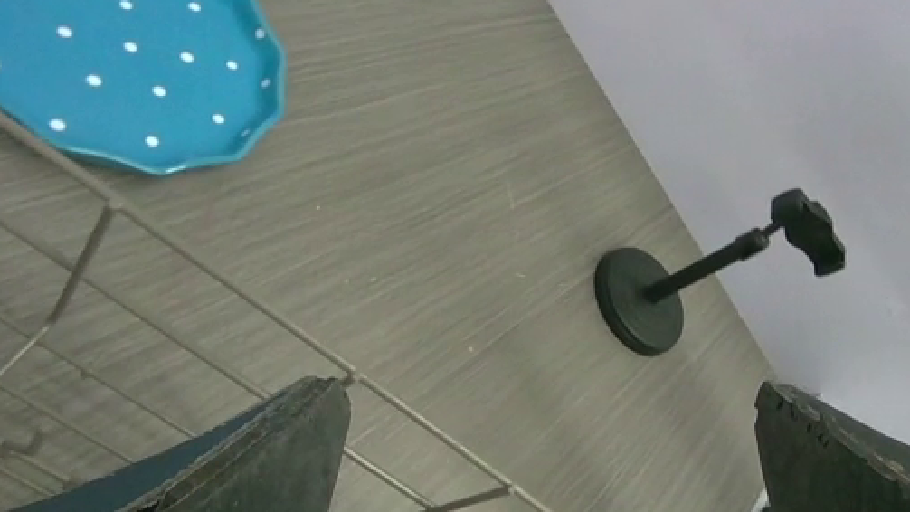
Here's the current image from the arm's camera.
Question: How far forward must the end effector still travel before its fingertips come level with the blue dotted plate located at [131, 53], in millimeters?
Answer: 326

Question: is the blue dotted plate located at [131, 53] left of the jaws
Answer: yes

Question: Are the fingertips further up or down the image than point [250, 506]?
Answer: up

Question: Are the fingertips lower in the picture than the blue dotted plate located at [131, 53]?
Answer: yes

